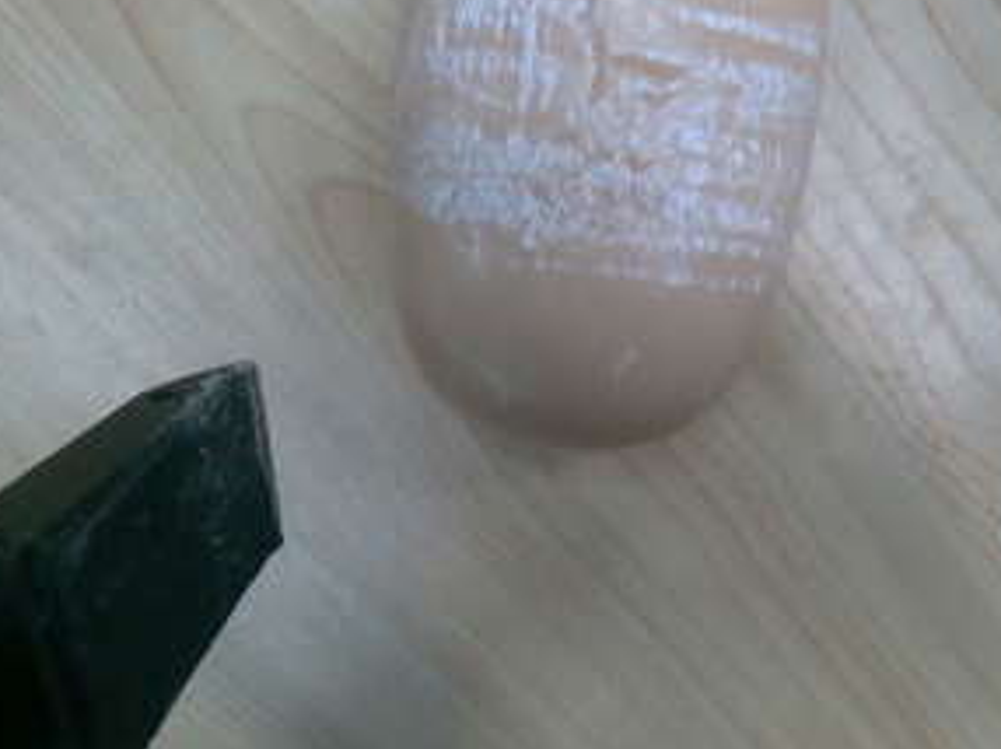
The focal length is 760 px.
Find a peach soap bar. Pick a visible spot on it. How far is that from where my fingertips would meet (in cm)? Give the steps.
Where the fingertips would meet: pixel (664, 407), depth: about 11.2 cm
Peach soap bar: pixel (610, 173), depth: about 9.4 cm
Forward = object depth - fingertip depth = 9.4 - 11.2 = -1.8 cm
Right of the fingertips: about -0.8 cm
Down from the fingertips: about -3.0 cm
Distance = sqrt(forward^2 + right^2 + down^2) = sqrt((-1.8)^2 + (-0.8)^2 + (-3.0)^2) = 3.6 cm
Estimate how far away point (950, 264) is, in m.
0.129
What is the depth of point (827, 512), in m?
0.138
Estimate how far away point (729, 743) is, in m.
0.148
